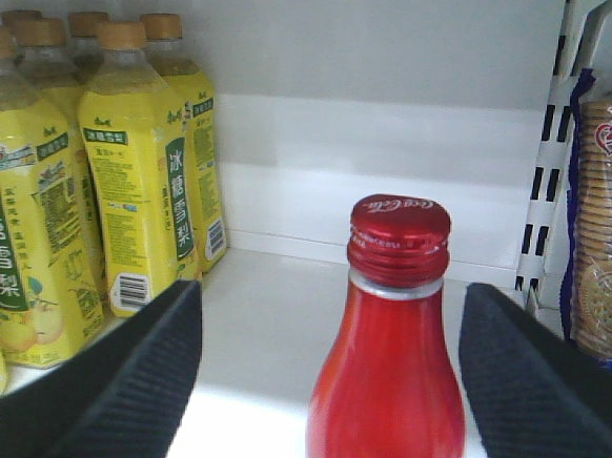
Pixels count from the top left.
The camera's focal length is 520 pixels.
Query: How much does the wrist need to advance for the fingertips to be even with the yellow label located at 49,303 in centimetres? Just the number.
Result: 18.6
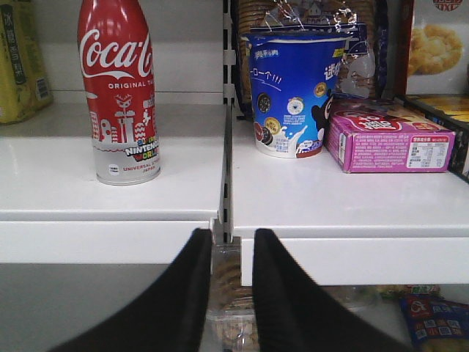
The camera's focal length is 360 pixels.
Query: How much does the wrist need to advance for the fingertips to be even with the pink box in centimetres? Just the number.
Result: 18.0
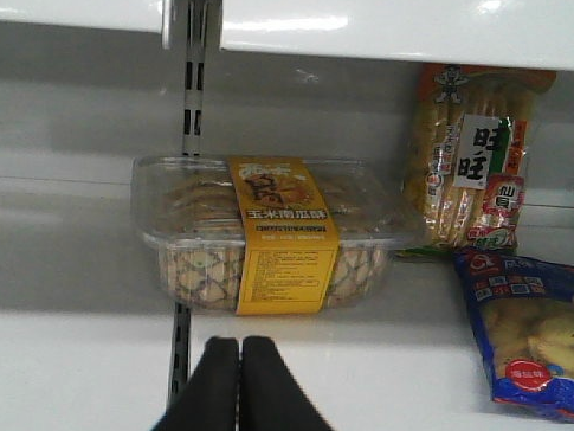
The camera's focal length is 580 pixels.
Query: How much does the wrist need to advance for the fingertips to be even with the yellow label in centimetres? Just the number.
Result: 31.5
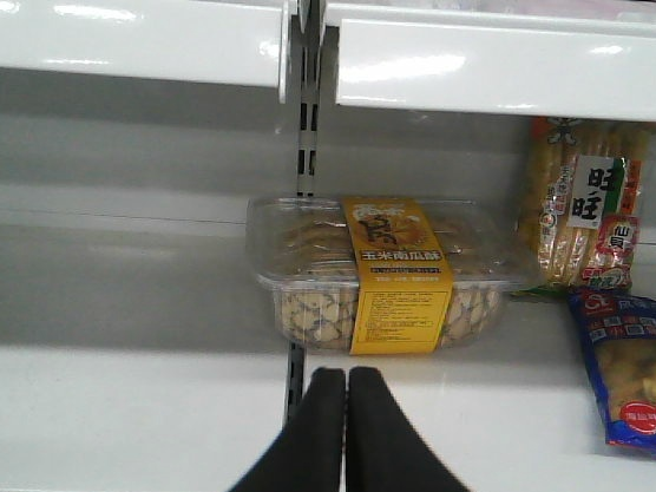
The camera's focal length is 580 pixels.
Query: How much does the wrist need to advance for the fingertips to be even with the yellow label in centimetres? Just the number.
Result: 31.9
